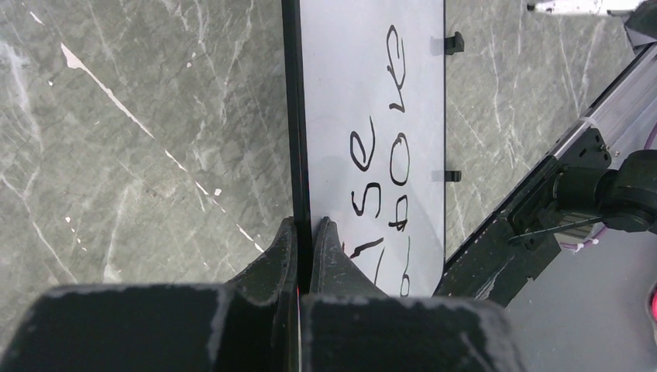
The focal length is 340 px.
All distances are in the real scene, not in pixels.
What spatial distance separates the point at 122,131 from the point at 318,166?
24.1 centimetres

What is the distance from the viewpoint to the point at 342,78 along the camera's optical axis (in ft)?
0.53

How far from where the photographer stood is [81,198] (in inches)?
11.51

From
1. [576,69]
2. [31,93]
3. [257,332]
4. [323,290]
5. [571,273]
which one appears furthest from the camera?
[571,273]

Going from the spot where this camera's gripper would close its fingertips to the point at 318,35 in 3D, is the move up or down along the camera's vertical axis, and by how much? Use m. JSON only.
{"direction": "up", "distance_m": 0.083}

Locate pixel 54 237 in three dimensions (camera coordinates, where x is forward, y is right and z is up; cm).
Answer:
(28.9, -23.9, -4.3)

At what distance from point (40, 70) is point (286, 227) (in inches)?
11.41

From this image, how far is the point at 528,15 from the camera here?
0.43 meters

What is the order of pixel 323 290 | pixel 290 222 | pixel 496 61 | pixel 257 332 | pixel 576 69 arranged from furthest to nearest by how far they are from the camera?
pixel 576 69, pixel 496 61, pixel 290 222, pixel 323 290, pixel 257 332

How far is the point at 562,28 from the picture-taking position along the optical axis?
45.6cm

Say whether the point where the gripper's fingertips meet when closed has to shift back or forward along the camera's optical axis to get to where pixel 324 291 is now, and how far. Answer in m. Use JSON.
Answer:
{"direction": "back", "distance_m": 0.074}

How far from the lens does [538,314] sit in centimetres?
49.4

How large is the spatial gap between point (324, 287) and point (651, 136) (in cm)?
71.0

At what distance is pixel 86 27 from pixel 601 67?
64.6 centimetres

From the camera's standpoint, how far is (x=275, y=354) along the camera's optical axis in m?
0.06

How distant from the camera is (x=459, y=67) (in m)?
0.41

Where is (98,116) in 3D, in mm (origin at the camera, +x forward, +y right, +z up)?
(290, -201, 63)

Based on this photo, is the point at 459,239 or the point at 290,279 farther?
the point at 459,239

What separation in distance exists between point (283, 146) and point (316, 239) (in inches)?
9.61

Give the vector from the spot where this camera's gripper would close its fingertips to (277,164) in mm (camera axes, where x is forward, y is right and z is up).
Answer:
(197, -45, 42)

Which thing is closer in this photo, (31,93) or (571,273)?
(31,93)

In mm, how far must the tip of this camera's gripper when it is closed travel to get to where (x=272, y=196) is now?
205

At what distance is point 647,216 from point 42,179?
0.59 m

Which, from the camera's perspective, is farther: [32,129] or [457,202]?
[457,202]

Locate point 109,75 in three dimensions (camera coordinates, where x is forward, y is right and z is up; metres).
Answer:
(0.289, -0.191, 0.098)

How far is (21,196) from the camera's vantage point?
0.28m

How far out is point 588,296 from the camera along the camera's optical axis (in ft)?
1.73
